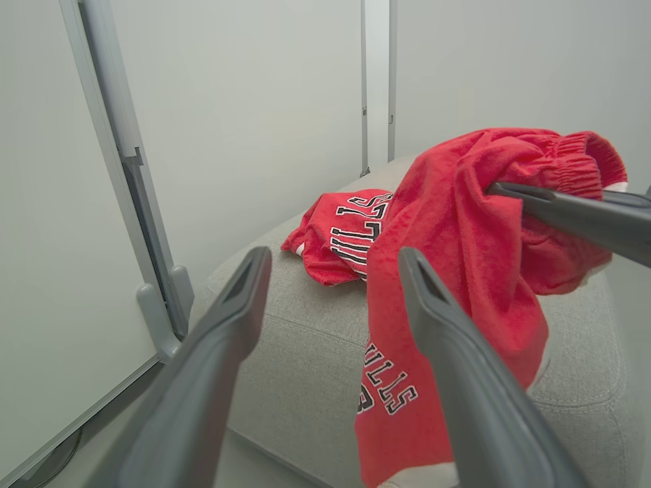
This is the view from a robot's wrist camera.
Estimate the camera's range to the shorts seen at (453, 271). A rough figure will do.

16 cm, roughly.

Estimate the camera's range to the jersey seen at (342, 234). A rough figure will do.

39 cm, roughly.

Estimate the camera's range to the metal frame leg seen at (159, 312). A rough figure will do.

73 cm, roughly.

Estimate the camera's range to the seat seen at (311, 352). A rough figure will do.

38 cm, roughly.

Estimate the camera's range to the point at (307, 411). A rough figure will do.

39 cm, roughly.

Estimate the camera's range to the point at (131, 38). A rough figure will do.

58 cm, roughly.

